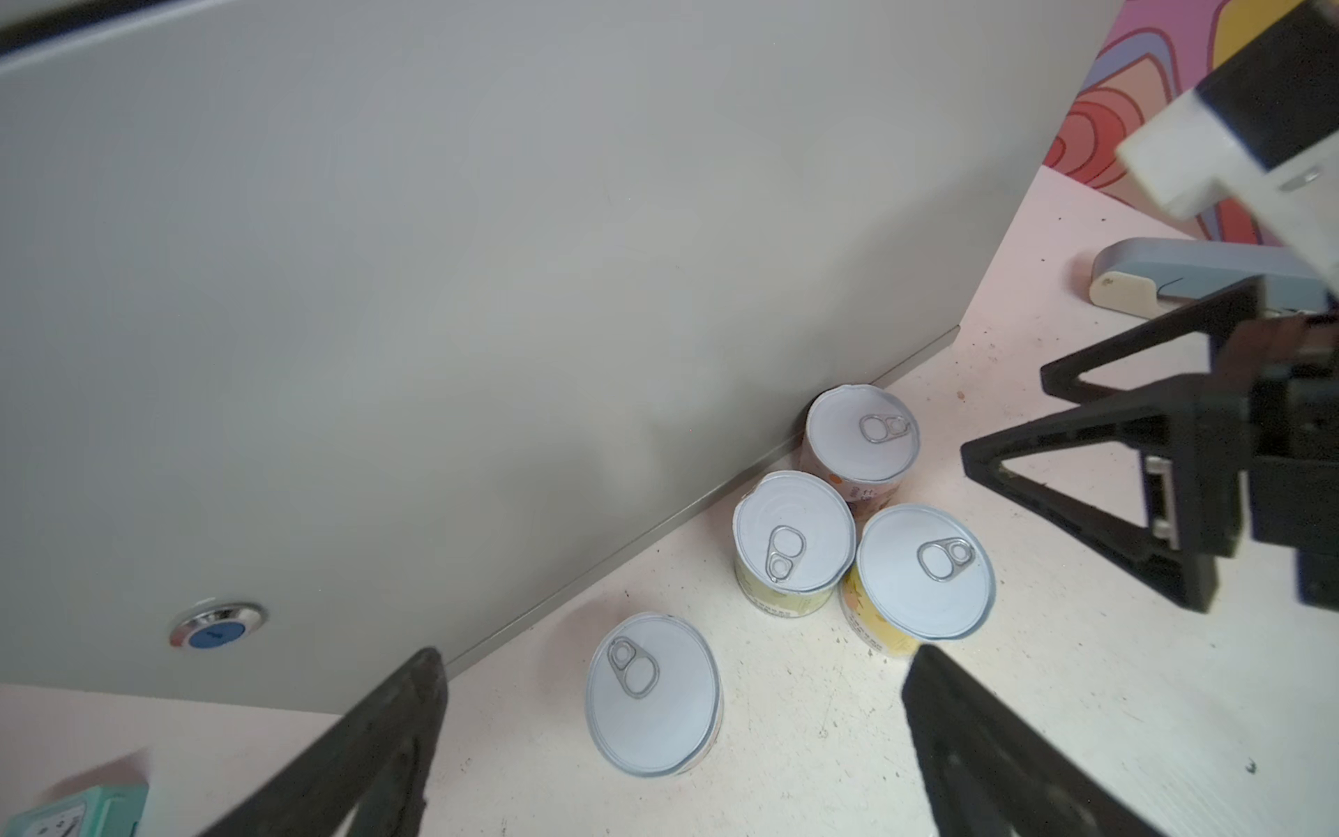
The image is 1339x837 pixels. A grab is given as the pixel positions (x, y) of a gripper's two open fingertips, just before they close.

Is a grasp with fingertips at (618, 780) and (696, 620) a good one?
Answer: Yes

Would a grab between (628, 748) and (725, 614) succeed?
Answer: No

